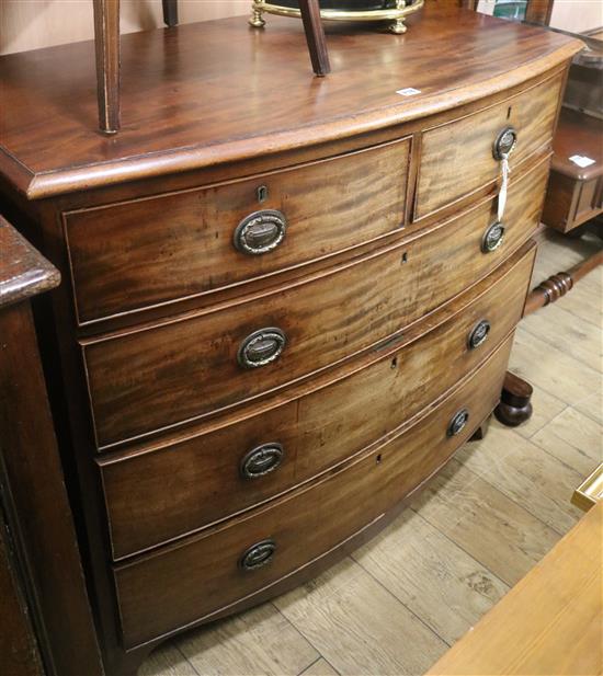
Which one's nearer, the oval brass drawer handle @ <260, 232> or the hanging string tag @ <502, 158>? the oval brass drawer handle
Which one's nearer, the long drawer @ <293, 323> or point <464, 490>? the long drawer @ <293, 323>
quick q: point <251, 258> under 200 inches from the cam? yes
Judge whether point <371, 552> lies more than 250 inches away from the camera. no
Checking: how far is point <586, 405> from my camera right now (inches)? 125.6 inches
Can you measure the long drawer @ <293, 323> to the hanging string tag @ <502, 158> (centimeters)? 56.1 centimeters
